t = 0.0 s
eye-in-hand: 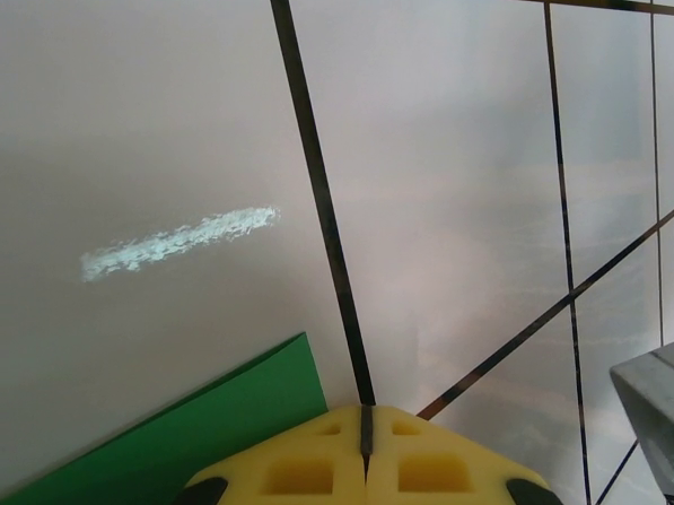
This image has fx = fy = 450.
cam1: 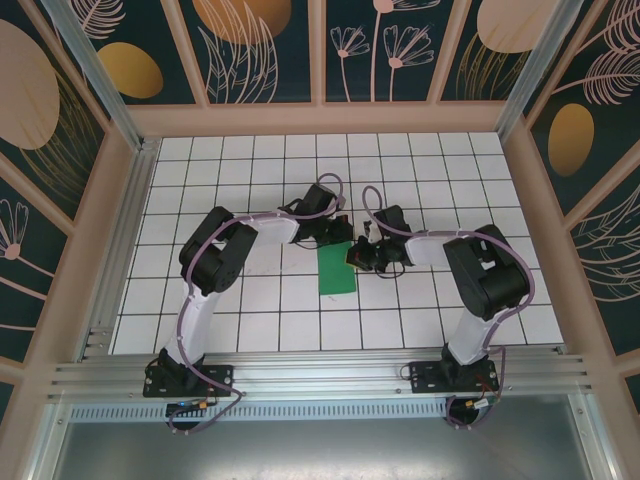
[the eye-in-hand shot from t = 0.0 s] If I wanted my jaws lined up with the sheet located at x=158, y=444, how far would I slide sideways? 3.2 centimeters left to line up with the sheet located at x=158, y=444.
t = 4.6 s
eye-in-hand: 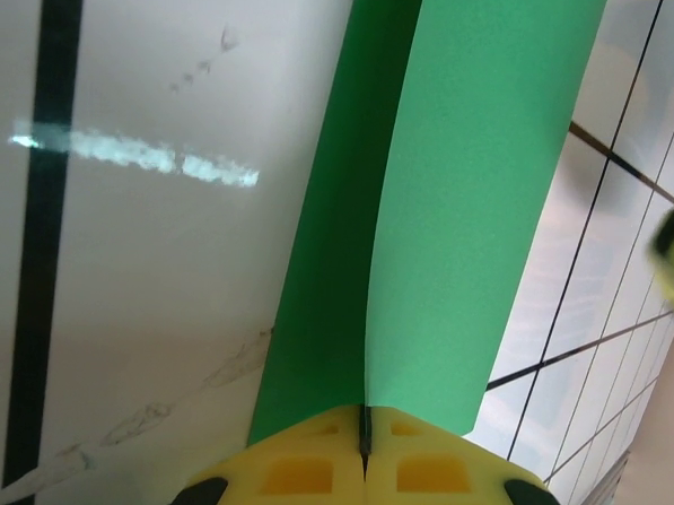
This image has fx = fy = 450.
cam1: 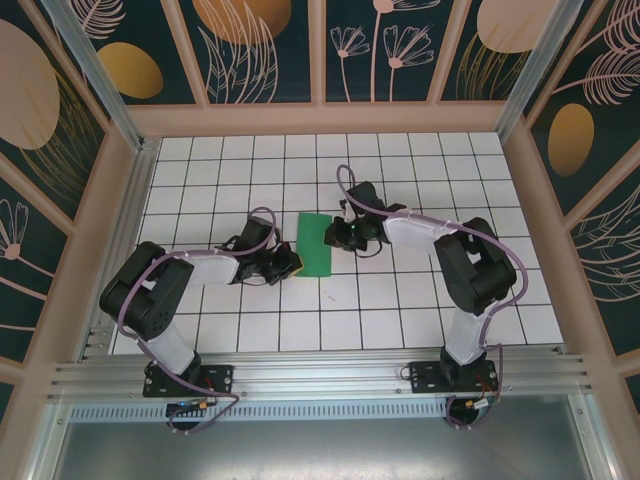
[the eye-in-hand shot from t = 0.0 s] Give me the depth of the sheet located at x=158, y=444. About 6.9 centimeters from the camera.
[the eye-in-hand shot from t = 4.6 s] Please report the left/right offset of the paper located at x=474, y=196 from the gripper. Approximately 2.9 centimeters right.
